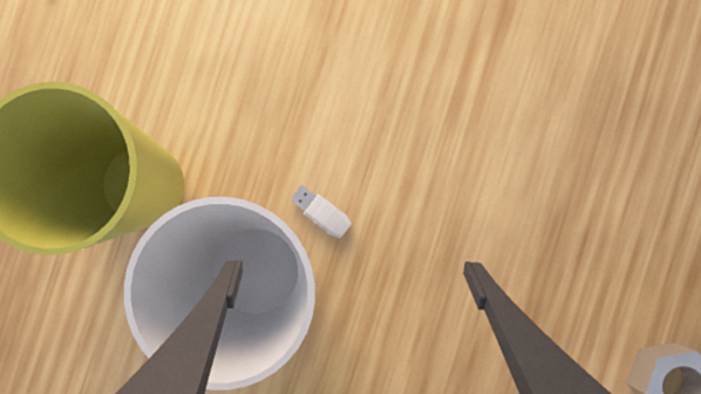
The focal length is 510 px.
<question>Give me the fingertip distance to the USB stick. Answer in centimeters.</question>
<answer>13.6</answer>
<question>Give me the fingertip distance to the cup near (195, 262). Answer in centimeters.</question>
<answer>13.7</answer>
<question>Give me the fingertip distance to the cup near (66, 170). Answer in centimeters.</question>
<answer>19.2</answer>
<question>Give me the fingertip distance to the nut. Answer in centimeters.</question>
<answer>22.4</answer>
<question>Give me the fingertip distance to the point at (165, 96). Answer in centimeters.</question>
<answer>20.6</answer>
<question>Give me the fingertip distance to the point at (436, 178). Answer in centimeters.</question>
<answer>15.8</answer>
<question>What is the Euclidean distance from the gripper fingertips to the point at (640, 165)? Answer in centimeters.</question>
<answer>23.5</answer>
